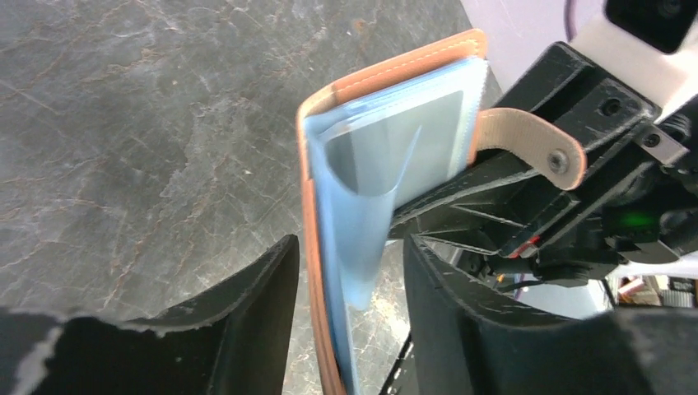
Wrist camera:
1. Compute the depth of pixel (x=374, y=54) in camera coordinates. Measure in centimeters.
Maybe 38 cm.
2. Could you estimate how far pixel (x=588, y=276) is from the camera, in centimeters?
Pixel (x=588, y=276) sits about 37 cm away.
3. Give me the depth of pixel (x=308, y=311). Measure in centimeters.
Approximately 28 cm.
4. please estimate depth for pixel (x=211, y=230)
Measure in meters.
Looks like 0.24 m.
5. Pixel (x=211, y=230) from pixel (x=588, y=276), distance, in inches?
It comes to 15 in.
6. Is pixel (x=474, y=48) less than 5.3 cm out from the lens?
no
